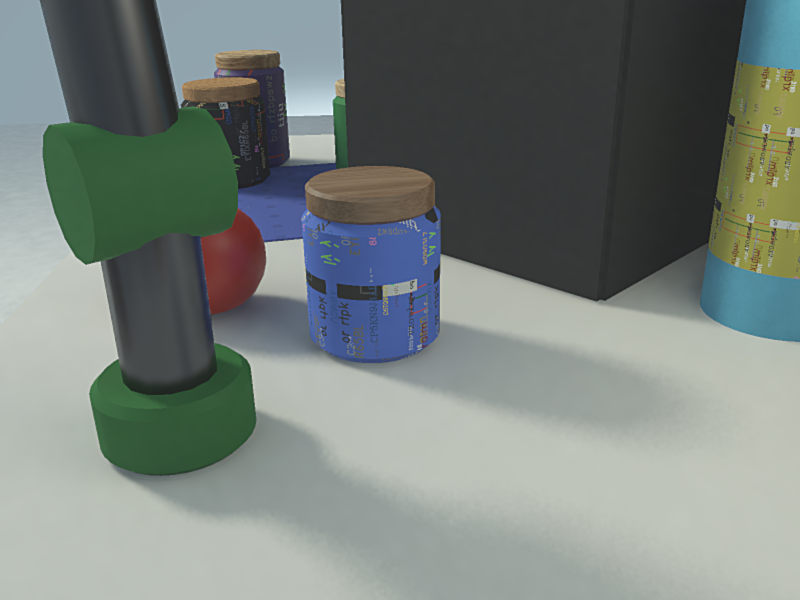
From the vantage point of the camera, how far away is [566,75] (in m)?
0.47

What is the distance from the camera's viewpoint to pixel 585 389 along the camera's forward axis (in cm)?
40.4

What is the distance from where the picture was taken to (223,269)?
1.520 feet

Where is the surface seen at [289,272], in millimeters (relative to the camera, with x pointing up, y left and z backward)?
(21, 83, -568)

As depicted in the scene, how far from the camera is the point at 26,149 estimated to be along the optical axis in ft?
14.08

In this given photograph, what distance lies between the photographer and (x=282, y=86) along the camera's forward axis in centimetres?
84.4

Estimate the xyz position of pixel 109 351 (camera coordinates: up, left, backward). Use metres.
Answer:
(-0.031, 0.174, -0.454)

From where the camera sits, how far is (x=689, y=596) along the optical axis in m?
0.27

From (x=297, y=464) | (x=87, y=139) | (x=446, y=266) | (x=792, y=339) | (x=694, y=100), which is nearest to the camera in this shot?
(x=87, y=139)

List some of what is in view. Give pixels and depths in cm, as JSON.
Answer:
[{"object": "jar", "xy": [372, 262], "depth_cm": 40.4}]

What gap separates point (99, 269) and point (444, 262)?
0.868 feet

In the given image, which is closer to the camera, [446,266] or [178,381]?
[178,381]

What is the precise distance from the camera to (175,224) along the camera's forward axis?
1.015 ft

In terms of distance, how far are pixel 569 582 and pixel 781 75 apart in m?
0.29

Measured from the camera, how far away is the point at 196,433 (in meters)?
0.33

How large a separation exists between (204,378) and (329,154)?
62.3 cm

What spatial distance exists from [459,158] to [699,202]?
18.7cm

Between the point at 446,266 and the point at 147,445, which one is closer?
the point at 147,445
